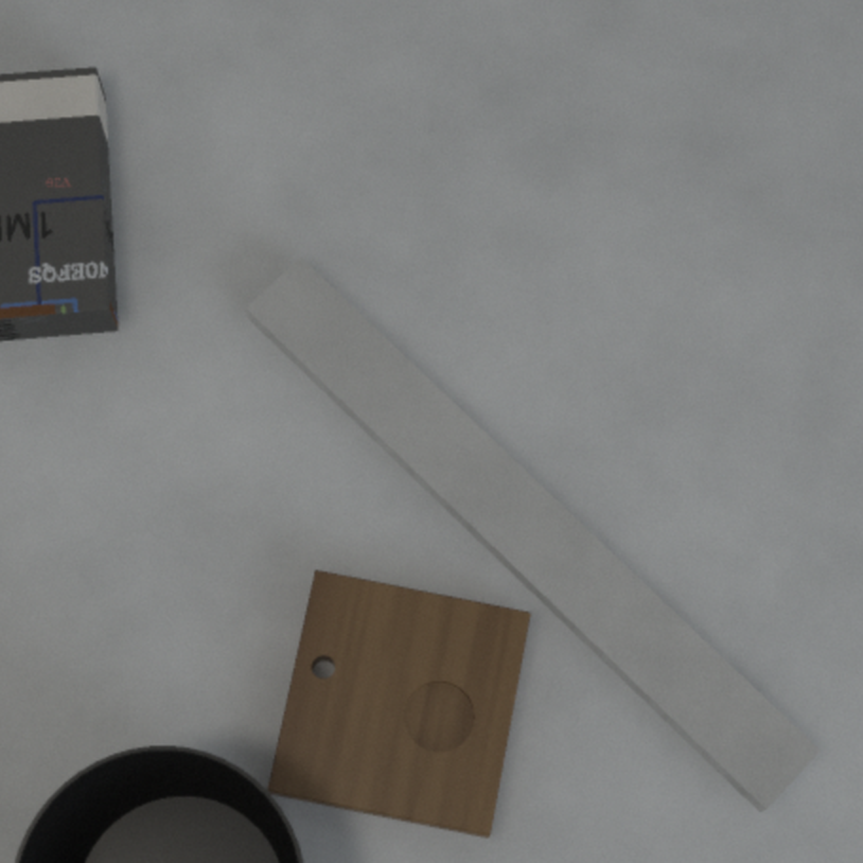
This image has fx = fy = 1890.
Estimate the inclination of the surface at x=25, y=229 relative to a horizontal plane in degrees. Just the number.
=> 0
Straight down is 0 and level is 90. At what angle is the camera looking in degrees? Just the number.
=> 16
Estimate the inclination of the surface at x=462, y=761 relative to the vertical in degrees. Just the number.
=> 90
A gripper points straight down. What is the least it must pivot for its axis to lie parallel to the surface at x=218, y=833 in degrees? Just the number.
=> 90
